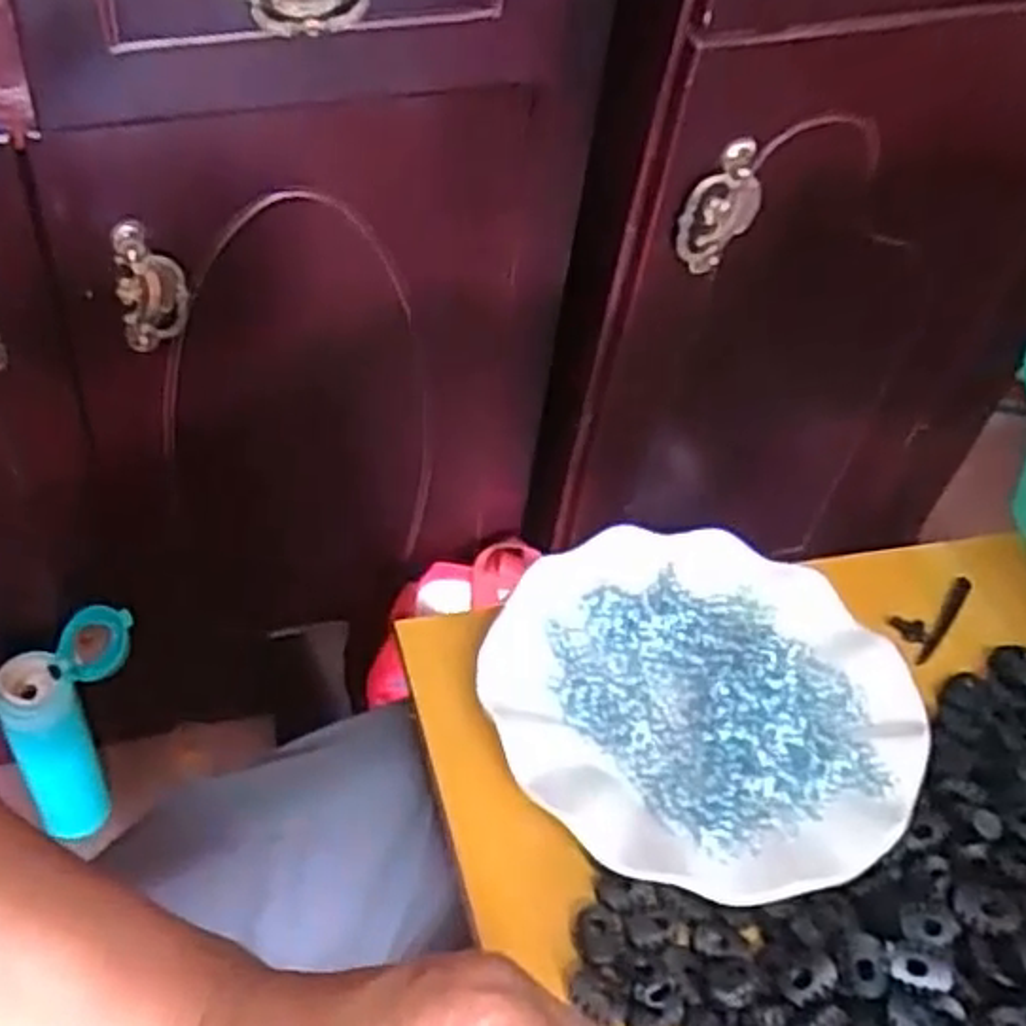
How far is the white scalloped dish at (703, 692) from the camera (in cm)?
48.1
